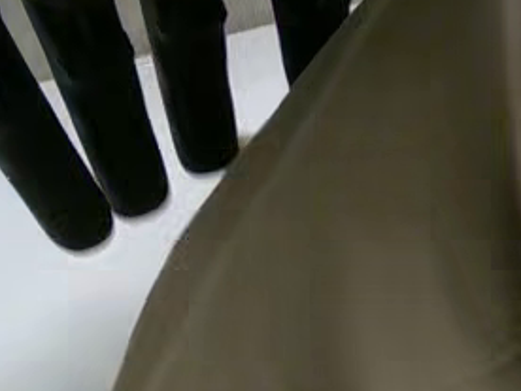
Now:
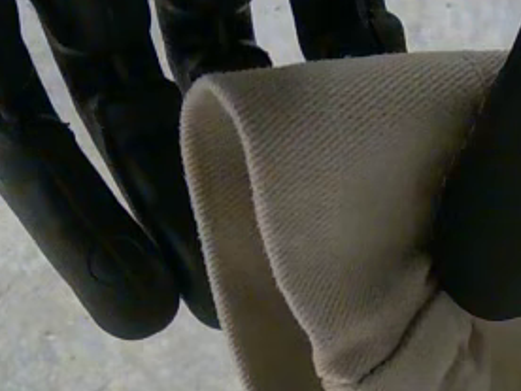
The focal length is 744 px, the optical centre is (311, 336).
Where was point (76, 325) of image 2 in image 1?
out of view
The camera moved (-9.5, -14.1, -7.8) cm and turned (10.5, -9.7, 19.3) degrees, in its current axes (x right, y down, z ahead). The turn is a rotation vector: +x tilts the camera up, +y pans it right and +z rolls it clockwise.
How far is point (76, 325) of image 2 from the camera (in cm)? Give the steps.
Same point in image 1: out of view, so can't triangulate
Depth by eye ≈ 65.3 cm
